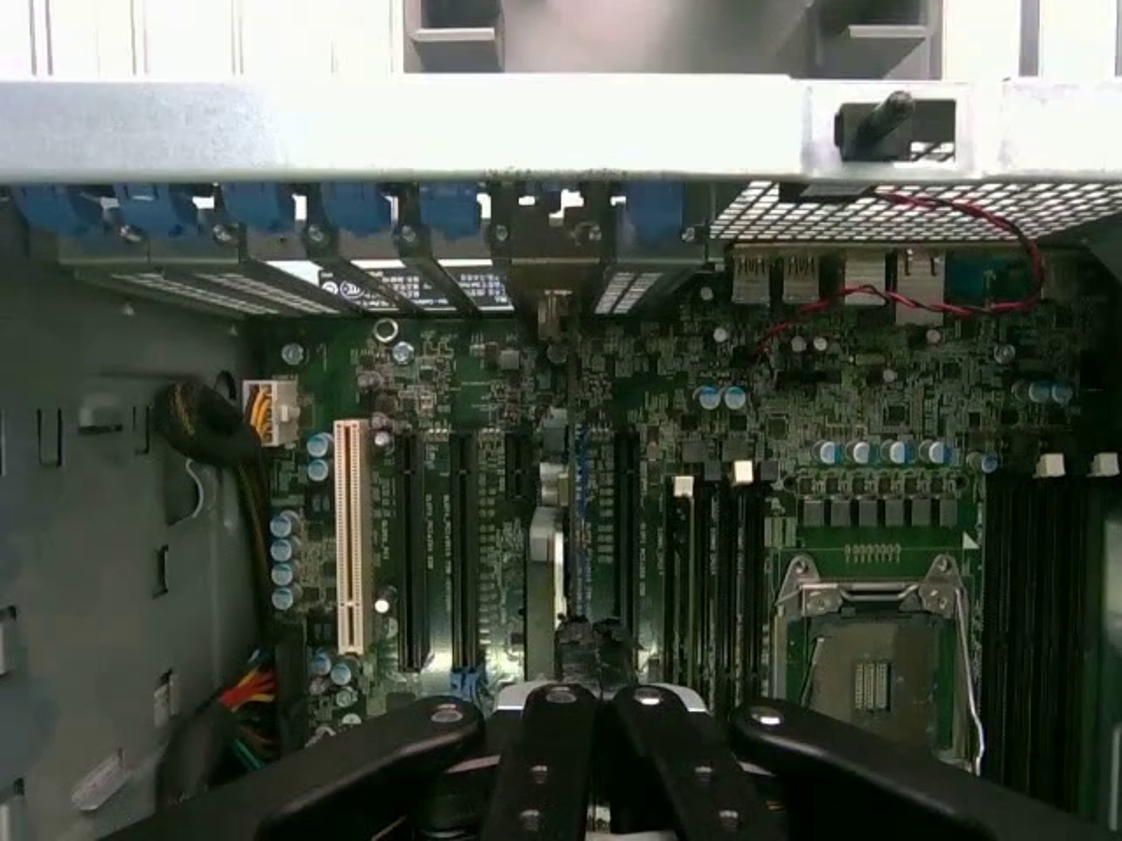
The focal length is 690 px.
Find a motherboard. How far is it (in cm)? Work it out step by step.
Position in the image: (707, 480)
Opposite edges: (275, 518), (986, 521)
Size in pixels = √((986 − 275)² + (521 − 518)²) = 711 px
Physical size ≈ 27.1 cm
Depth = focal length × physical size ÷ size in pixels = 690 × 27.1 ÷ 711 = 26.3 cm
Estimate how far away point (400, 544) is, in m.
0.26
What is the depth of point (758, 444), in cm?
26.2
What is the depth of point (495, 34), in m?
0.24
